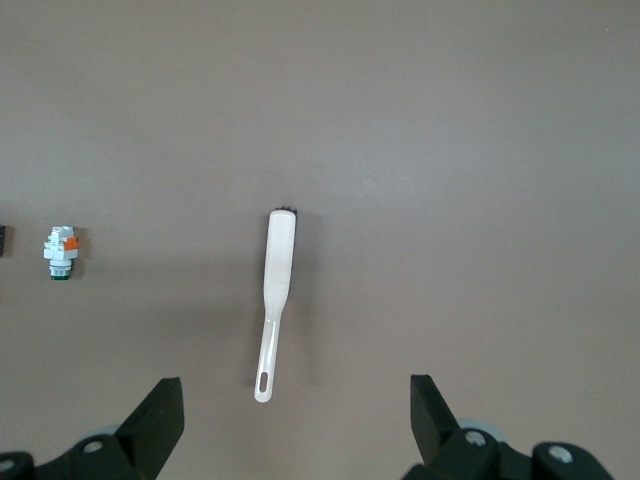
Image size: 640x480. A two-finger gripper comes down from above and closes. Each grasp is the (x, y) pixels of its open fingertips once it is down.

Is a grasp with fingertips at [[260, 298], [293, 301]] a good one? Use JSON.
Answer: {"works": true}

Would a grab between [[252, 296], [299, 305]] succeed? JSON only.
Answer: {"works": true}

